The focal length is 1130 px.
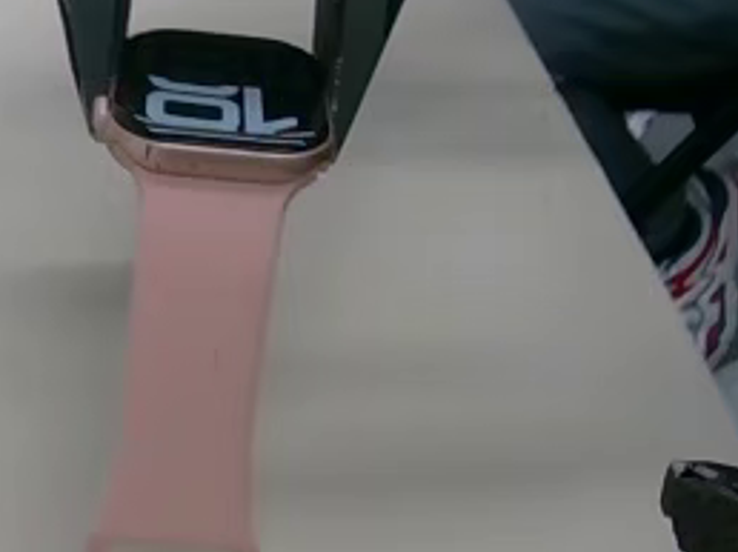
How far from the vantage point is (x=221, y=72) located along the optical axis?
0.182m

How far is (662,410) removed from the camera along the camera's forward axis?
25.6cm

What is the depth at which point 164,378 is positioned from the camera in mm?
158

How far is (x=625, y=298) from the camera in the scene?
0.928 ft

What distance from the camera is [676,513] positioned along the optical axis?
10.5 centimetres
